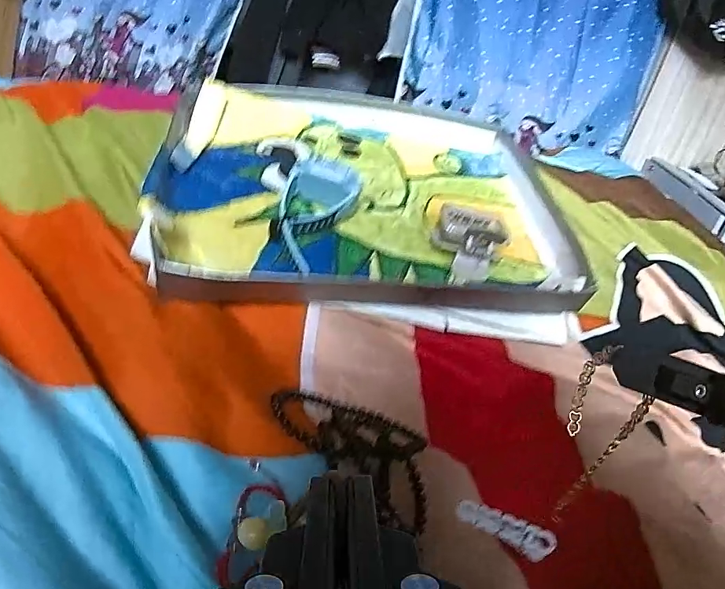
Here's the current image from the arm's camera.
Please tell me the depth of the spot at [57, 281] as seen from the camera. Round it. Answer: Roughly 27cm
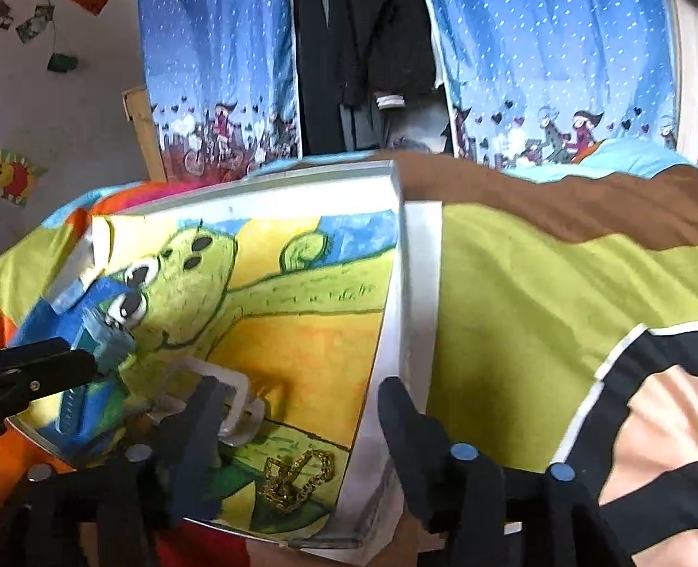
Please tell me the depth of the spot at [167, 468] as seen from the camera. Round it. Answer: Roughly 7cm
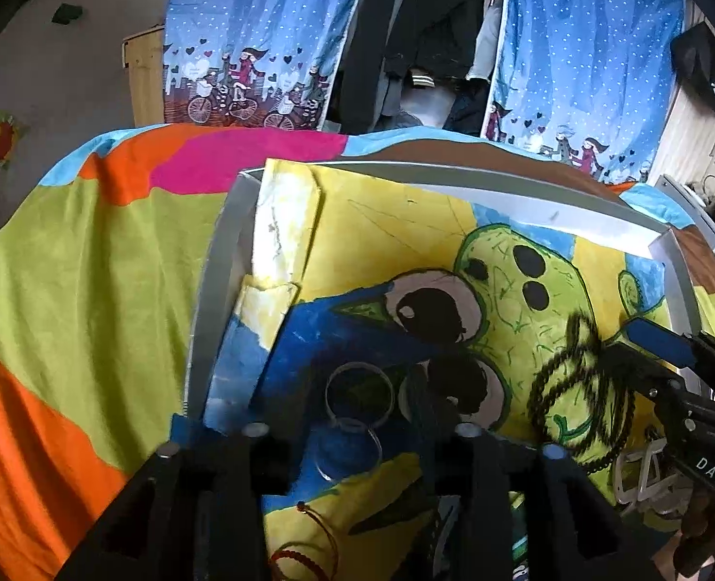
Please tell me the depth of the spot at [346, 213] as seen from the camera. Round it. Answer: Roughly 15cm
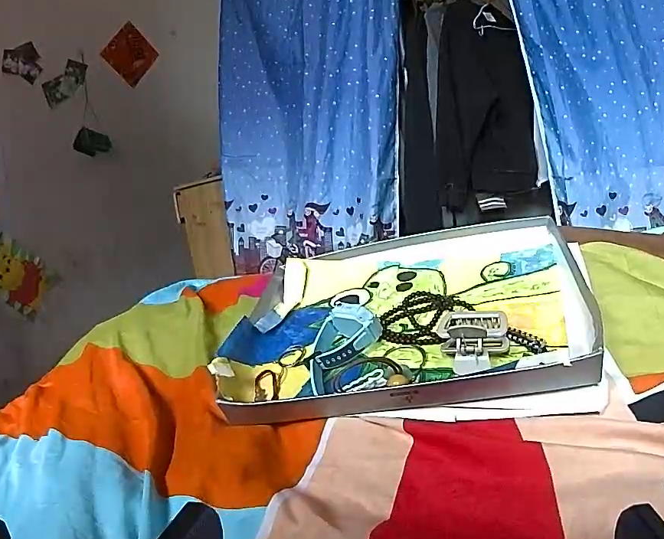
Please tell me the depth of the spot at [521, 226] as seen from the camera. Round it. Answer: Roughly 53cm
